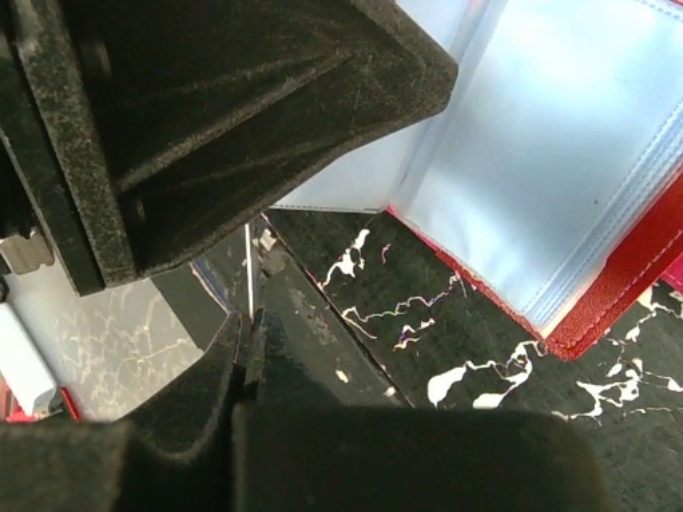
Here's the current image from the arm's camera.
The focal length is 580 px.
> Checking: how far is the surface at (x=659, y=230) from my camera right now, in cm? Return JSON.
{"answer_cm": 16.4}
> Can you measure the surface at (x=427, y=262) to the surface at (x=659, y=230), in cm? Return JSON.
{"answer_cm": 8.2}
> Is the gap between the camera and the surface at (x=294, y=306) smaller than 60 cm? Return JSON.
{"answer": true}
